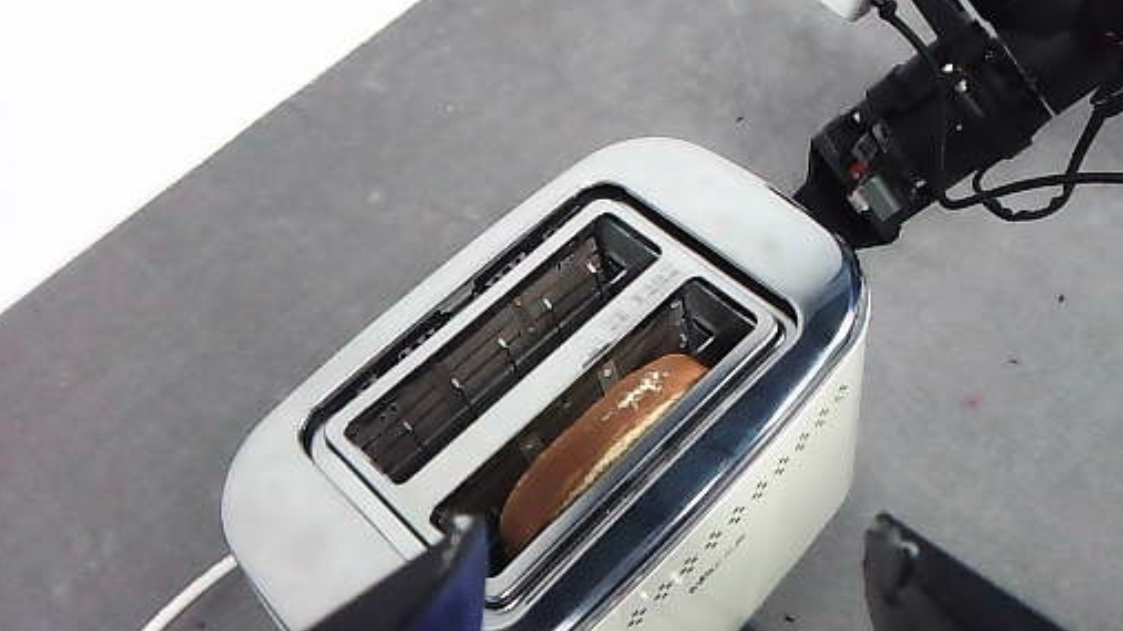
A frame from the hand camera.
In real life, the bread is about 95 mm long.
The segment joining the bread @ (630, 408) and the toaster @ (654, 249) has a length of 79 mm.
